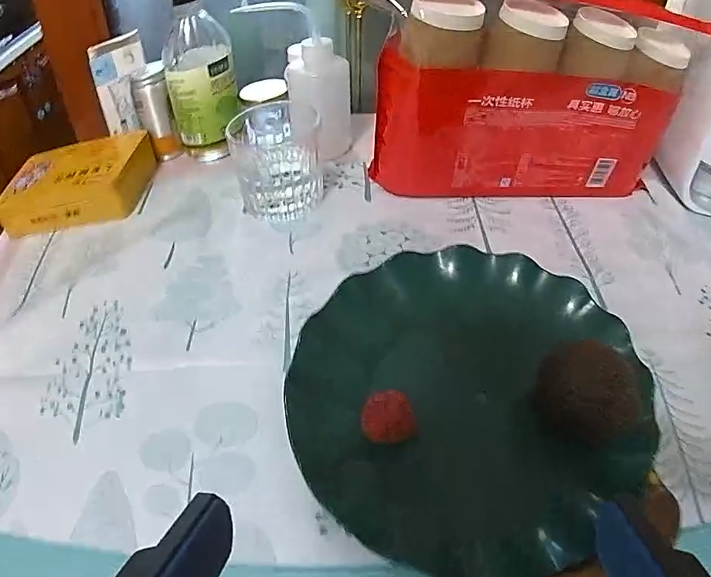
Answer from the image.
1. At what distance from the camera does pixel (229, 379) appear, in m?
0.324 meters
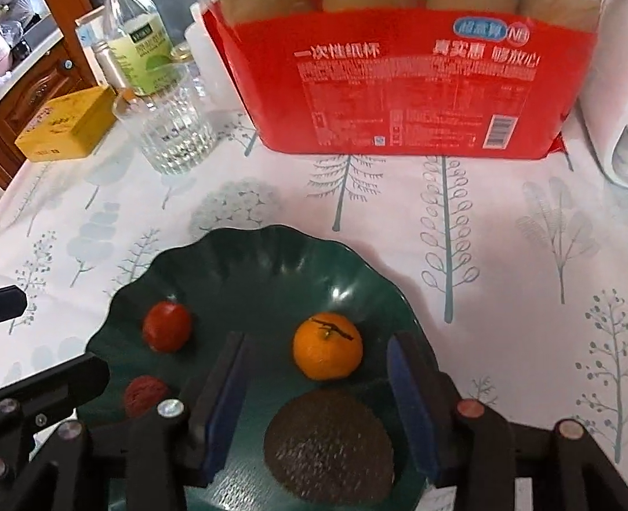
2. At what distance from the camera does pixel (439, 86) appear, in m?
0.214 meters
